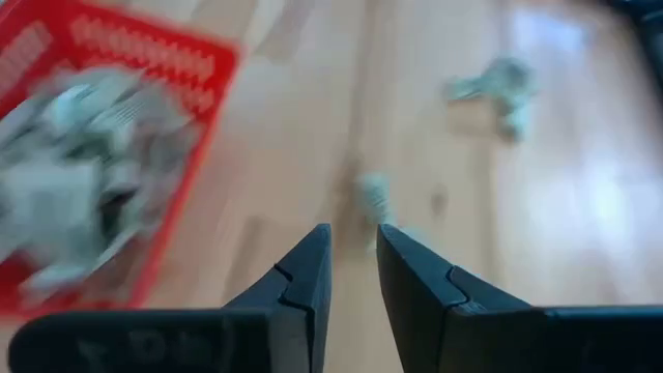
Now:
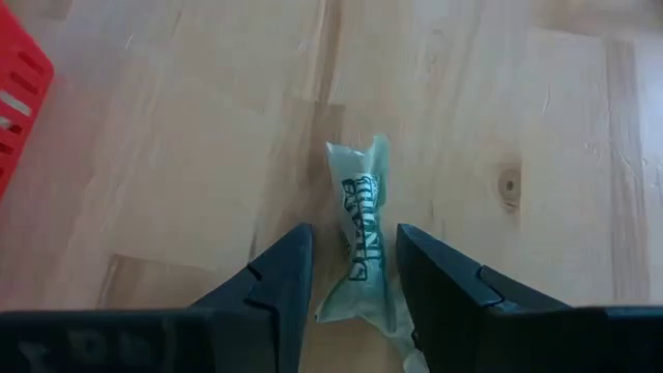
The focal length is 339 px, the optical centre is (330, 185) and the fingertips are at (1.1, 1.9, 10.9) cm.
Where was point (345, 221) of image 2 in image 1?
[369, 207]
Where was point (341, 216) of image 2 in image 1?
[367, 205]
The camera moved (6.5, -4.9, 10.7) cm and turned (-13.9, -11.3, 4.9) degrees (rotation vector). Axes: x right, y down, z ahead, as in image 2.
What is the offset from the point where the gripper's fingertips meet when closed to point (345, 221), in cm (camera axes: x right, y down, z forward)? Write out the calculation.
Same point in image 1: (369, 207)
Lens distortion: small
Corrected for the turn = (369, 207) rotated by (13.9, 11.3, -4.9) degrees = (439, 116)
Shift in y = 116 - 221 = -105 px
Pixels from centre = 116 - 185 = -69 px
Depth = (focal length × move down - pixels from centre × move ahead) / shift = (339 × (-4.9) - (-69) × 10.7) / (-105) = (-1661.1 - (-738.3)) / (-105) = -922.8 / (-105) = 8.8 cm
Right of the camera = (x - centre x) × depth / focal length = (345 - 330) × 8.8 / 339 = 0.4 cm
Down from the camera = (y - centre y) × depth / focal length = (221 - 185) × 8.8 / 339 = 0.9 cm
From the fingertips = (right, down, depth) - fingertips = (0.4, 0.9, 8.8) - (1.1, 1.9, 10.9) = (-0.7, -1.0, -2.1) cm
Would the fingertips close on that exact spot? maybe
